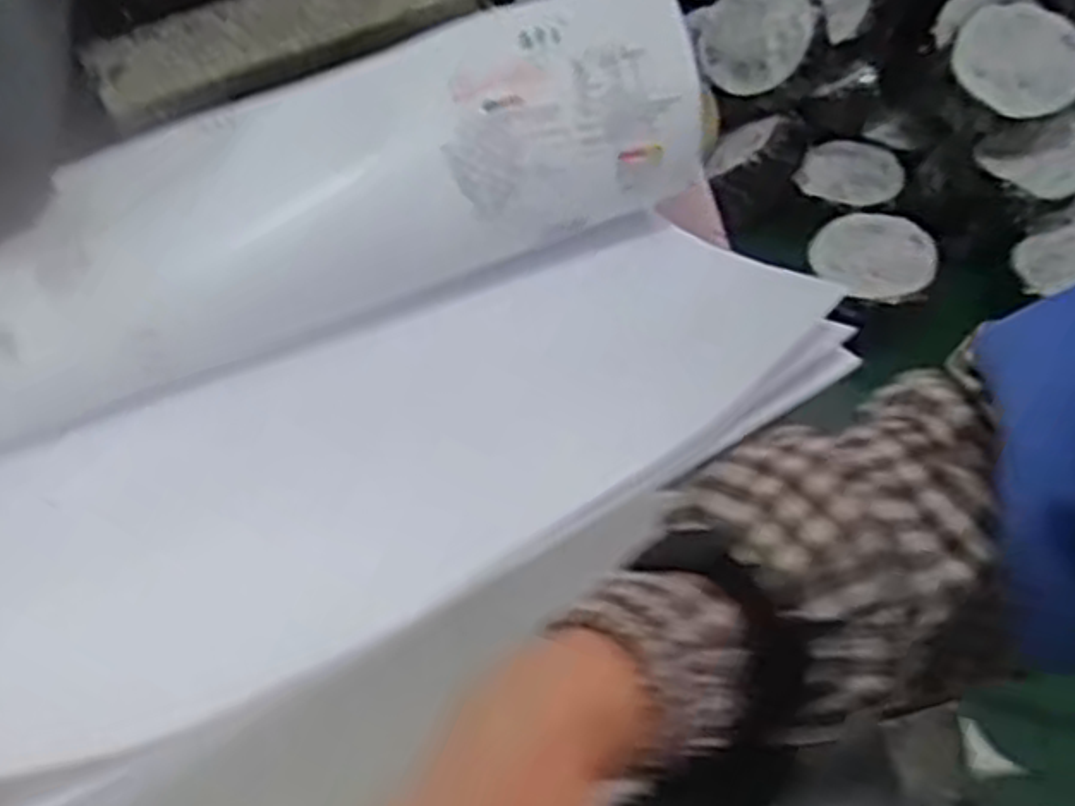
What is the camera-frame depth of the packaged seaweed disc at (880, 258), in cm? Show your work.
Opposite edges: (806, 256), (938, 256)
Actual size across the line of sight: about 18.0 cm
Size in pixels = 938 - 806 = 132 px
Focal length: about 1090 px
Depth = focal length * actual size / size in pixels = 1090 * 18.0 / 132 = 148.6 cm
